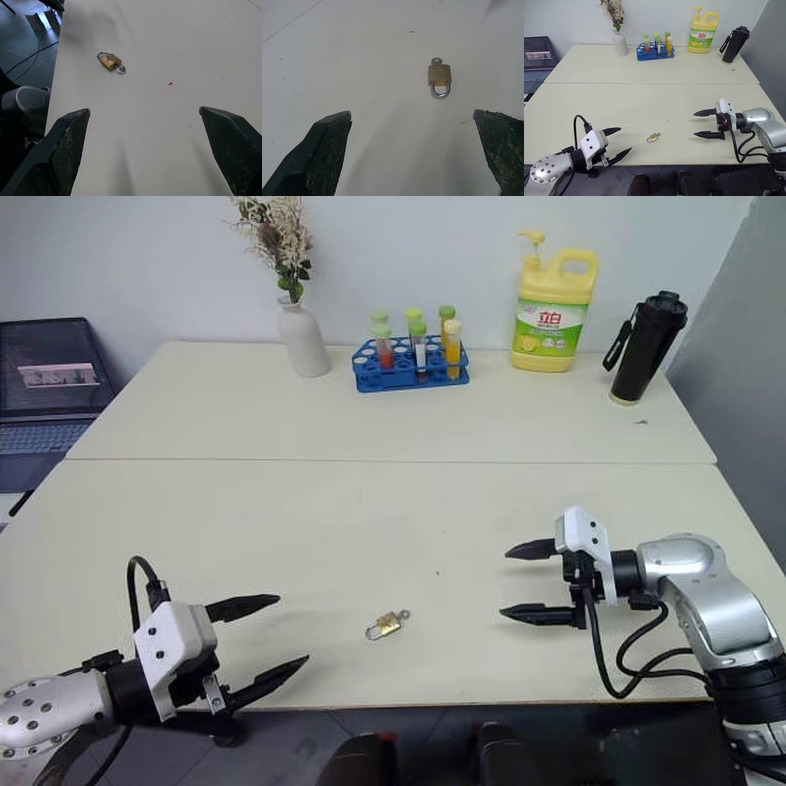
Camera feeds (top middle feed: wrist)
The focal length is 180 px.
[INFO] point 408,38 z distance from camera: 0.232 metres
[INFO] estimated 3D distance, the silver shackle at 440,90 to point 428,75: 0.022 metres
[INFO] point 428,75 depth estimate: 0.193 metres
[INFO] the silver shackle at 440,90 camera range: 0.184 metres
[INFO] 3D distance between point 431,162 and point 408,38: 0.158 metres
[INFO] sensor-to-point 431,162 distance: 0.143 metres
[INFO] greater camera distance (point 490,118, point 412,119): point 412,119
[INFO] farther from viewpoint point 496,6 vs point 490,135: point 496,6
